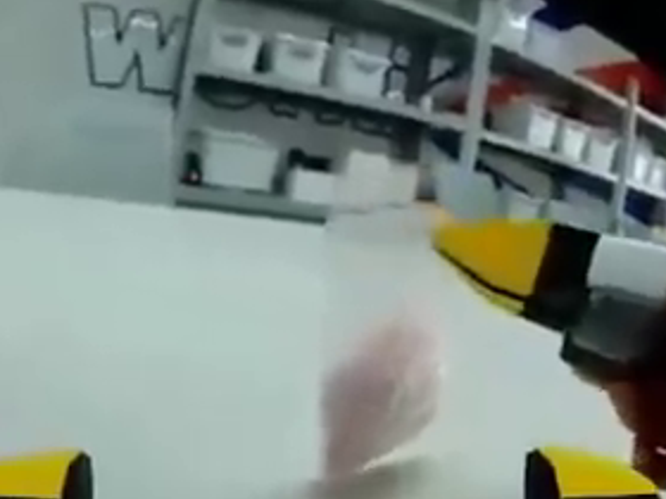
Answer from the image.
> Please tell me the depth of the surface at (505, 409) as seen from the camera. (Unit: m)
I'd estimate 0.33 metres.
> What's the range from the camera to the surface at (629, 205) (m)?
I'd say 3.43 metres.
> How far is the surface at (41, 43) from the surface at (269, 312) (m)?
Just about 2.51 metres.
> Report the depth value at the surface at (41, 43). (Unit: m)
About 2.17 metres.
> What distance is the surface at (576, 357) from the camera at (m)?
0.18 metres or so.
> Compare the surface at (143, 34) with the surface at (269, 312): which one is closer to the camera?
The surface at (269, 312), by the look of it.
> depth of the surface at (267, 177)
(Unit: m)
The camera is 2.54 metres from the surface at (267, 177).
